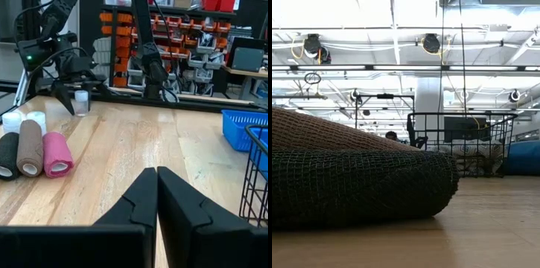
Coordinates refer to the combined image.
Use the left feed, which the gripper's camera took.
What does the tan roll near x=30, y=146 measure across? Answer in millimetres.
36 mm.

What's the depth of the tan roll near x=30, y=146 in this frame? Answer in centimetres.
37.3 cm.

